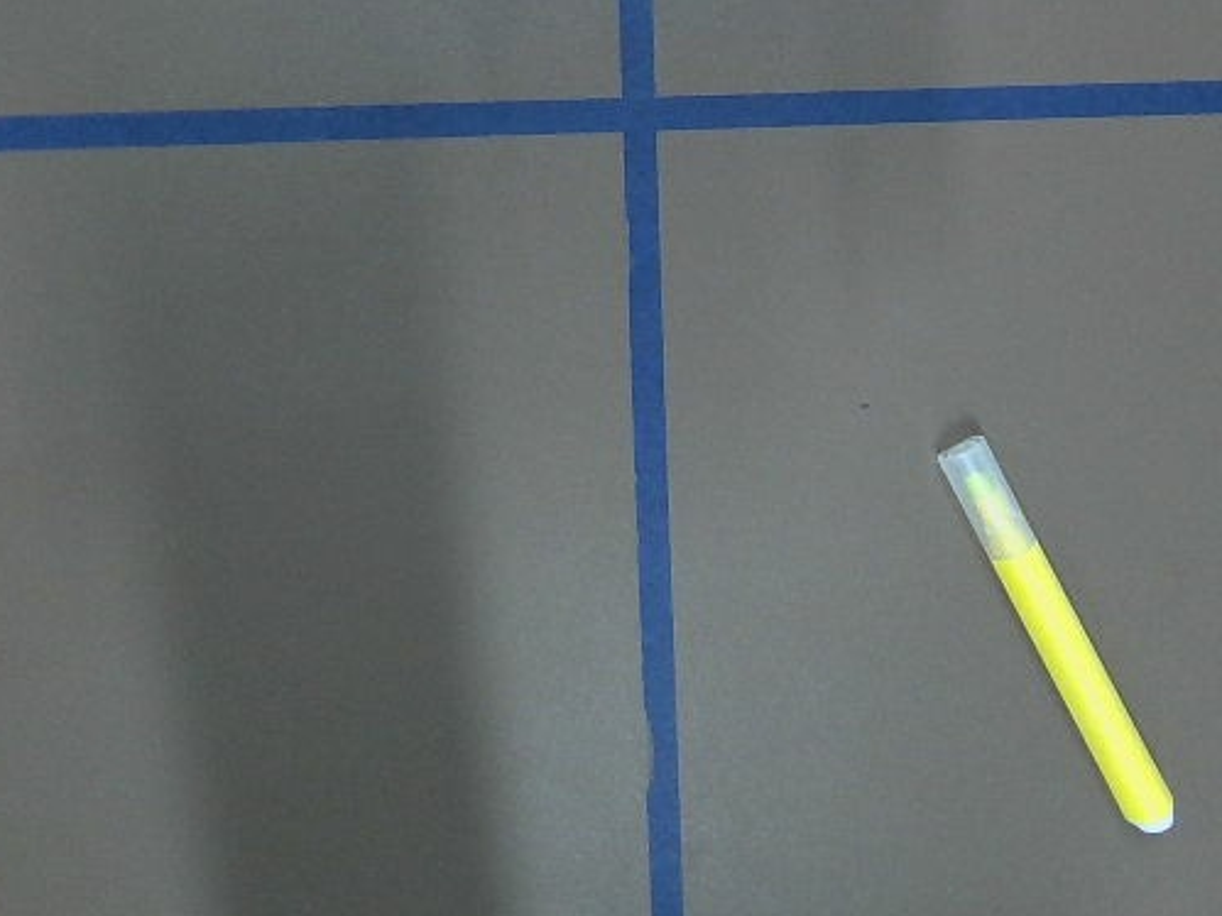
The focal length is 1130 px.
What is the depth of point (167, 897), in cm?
34.3
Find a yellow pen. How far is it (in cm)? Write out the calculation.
Position in the image: (1051, 623)
Edge pixels: (957, 443), (1161, 831)
Apparent size = sqrt((1161 - 957)**2 + (831 - 443)**2) = 438 px
Real size ~ 13.7 cm
Depth = focal length * real size / apparent size = 1130 * 13.7 / 438 = 35.3 cm
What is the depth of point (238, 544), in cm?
33.8
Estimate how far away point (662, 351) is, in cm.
34.1
